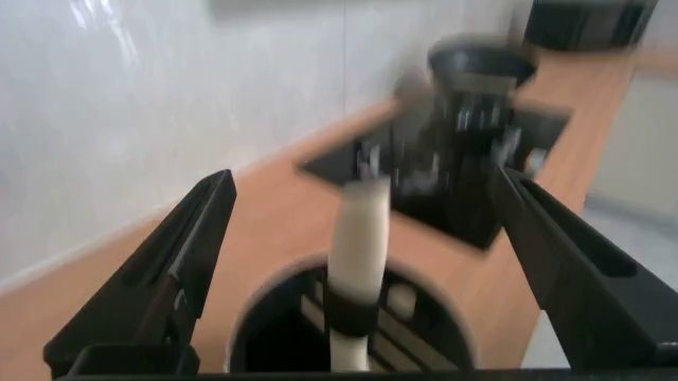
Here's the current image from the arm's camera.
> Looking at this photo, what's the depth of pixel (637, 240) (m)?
Approximately 1.486m
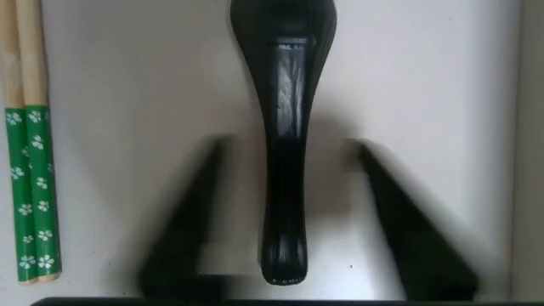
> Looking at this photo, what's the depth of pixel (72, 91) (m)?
Approximately 0.117m
